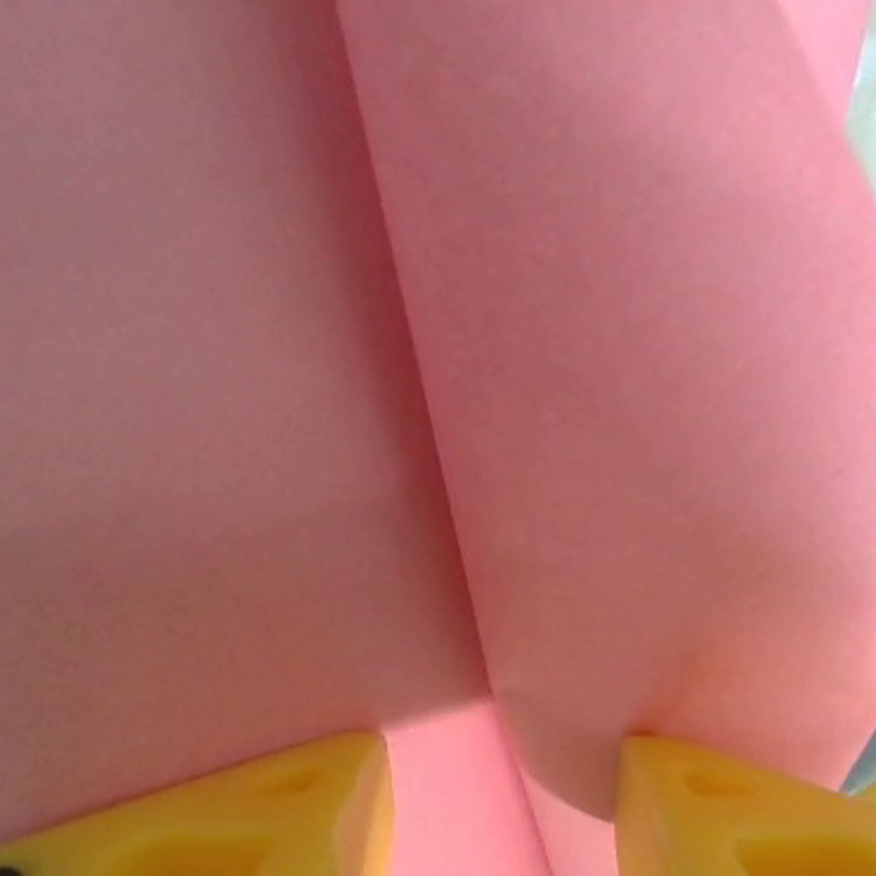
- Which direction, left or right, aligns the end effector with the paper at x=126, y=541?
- Left.
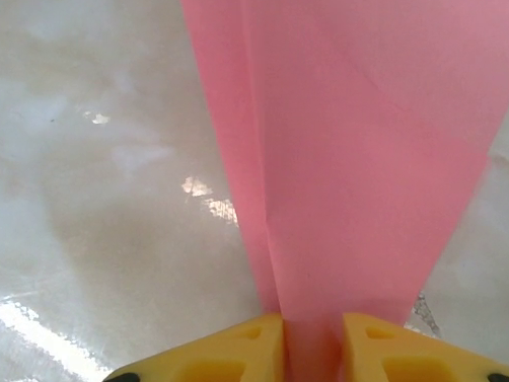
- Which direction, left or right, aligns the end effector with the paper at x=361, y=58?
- Right.
